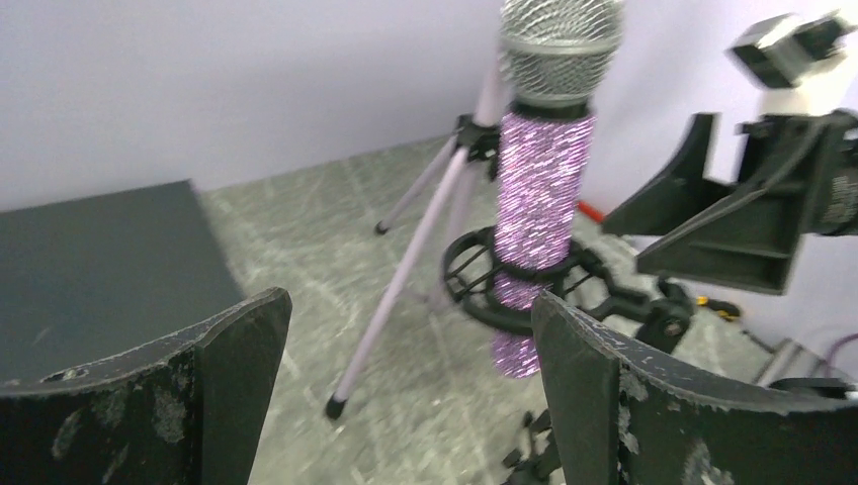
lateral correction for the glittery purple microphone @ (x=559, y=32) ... 6 cm right
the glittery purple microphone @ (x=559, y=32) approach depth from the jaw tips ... 9 cm
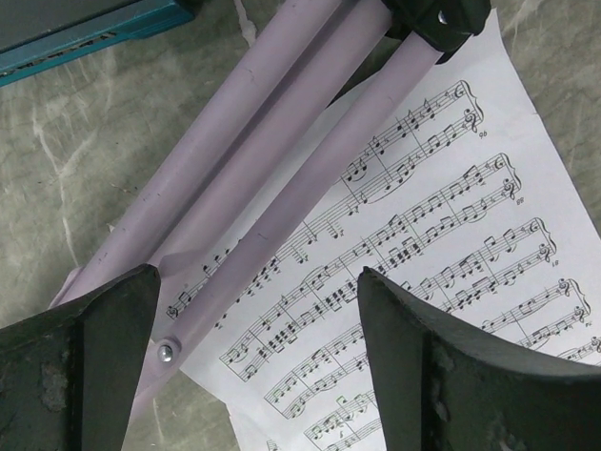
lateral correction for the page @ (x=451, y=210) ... 10 cm right
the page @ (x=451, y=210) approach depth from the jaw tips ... 6 cm
